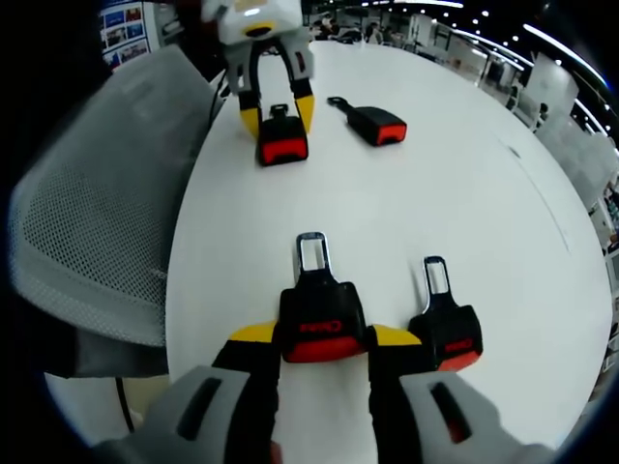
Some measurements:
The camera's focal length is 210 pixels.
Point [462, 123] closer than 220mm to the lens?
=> Nope.
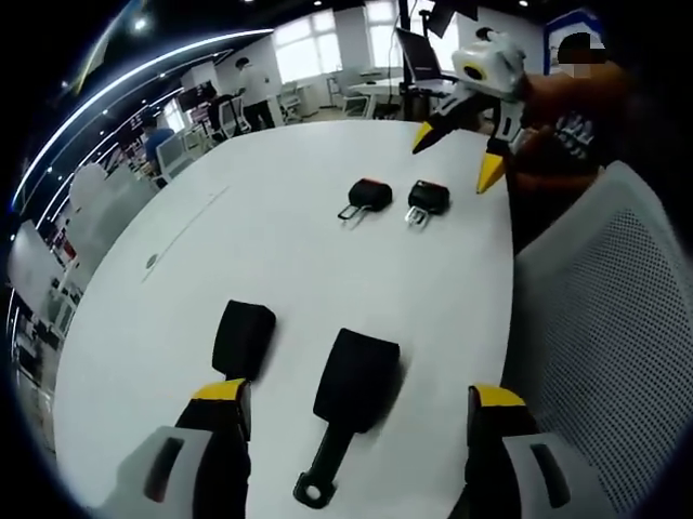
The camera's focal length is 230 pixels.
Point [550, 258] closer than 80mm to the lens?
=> Nope.
